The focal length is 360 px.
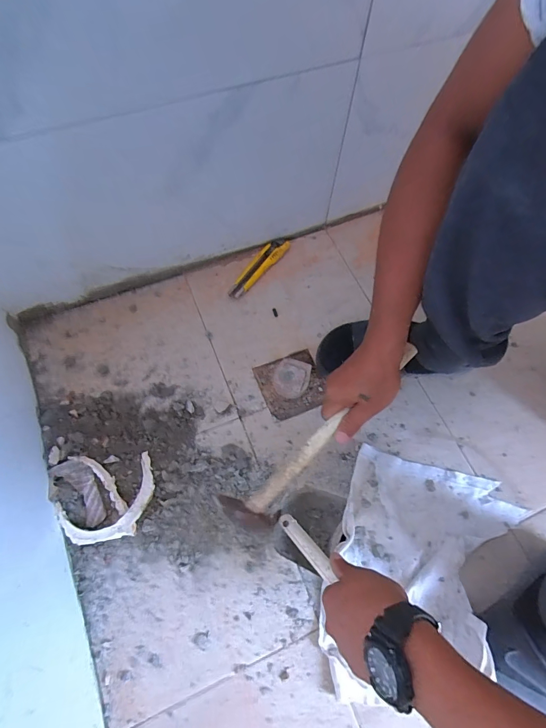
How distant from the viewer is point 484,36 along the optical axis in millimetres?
271

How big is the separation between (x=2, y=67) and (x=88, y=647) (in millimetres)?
653

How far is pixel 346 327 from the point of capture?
0.61 meters

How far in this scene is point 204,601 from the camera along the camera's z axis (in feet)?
1.55

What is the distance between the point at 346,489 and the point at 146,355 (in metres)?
0.40

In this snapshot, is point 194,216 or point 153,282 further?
point 153,282

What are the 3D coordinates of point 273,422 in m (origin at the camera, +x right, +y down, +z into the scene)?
(0.001, 0.093, 0.567)

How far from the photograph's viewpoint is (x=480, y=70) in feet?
0.88

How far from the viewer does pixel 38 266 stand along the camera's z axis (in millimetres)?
556

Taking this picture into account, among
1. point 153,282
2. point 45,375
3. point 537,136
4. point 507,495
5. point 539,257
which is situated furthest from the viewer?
point 153,282

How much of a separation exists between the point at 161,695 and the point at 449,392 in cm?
58.0

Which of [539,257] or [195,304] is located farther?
[195,304]

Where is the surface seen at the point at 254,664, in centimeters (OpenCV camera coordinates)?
(-2.3, 37.6, 44.7)

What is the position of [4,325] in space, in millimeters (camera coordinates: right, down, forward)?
(-444, -64, 590)

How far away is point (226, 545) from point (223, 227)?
1.673 feet

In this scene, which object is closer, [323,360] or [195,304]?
[323,360]

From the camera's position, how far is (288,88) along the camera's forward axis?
1.498ft

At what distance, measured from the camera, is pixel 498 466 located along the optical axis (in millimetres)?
549

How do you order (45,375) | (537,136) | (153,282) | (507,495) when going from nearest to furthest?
(537,136) < (507,495) < (45,375) < (153,282)

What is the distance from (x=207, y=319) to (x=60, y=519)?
0.38 m

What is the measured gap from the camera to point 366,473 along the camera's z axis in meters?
0.54

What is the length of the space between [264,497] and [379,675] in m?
0.20

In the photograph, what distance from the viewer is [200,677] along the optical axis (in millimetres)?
439
